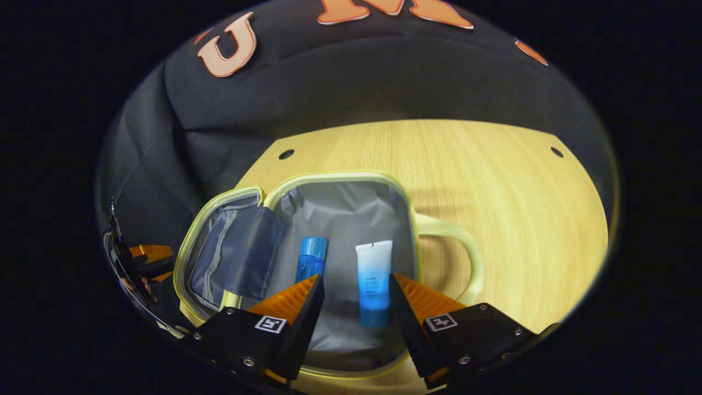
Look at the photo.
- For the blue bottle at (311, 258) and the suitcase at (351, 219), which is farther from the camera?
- Given the blue bottle at (311, 258) and the suitcase at (351, 219), the farther one from the lens is the suitcase.
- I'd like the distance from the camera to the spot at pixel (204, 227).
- From where the picture was taken, the spot at pixel (204, 227) is about 26.9 centimeters away.
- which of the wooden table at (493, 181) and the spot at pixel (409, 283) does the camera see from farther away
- In this photo, of the wooden table at (493, 181) and the spot at pixel (409, 283), the more distant one is the wooden table at (493, 181).
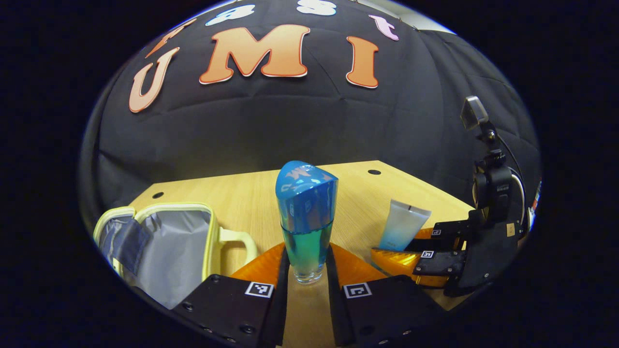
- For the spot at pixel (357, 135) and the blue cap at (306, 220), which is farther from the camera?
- Given the spot at pixel (357, 135) and the blue cap at (306, 220), the farther one from the lens is the spot at pixel (357, 135).
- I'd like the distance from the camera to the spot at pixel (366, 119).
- From where the picture was taken, the spot at pixel (366, 119) is about 61.3 centimeters away.
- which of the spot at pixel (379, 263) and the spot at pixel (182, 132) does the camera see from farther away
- In this photo, of the spot at pixel (379, 263) and the spot at pixel (182, 132), the more distant one is the spot at pixel (182, 132).
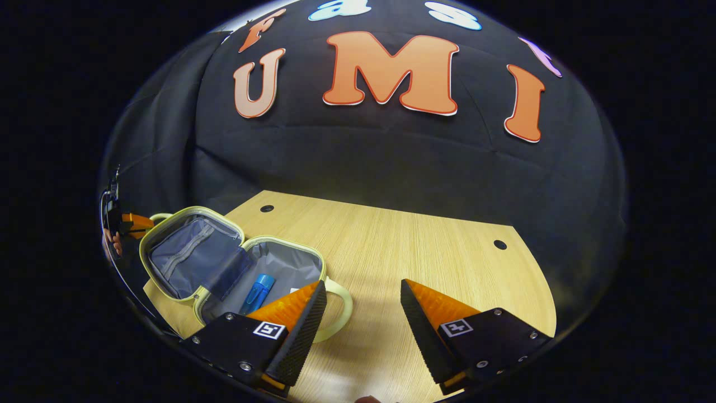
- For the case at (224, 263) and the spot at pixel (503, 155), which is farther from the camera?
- Given the case at (224, 263) and the spot at pixel (503, 155), the farther one from the lens is the spot at pixel (503, 155).
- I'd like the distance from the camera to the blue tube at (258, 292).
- From where the picture was taken, the blue tube at (258, 292) is about 29.0 centimeters away.
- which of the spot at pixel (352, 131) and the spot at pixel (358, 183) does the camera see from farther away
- In this photo, of the spot at pixel (352, 131) and the spot at pixel (358, 183), the more distant one is the spot at pixel (358, 183).
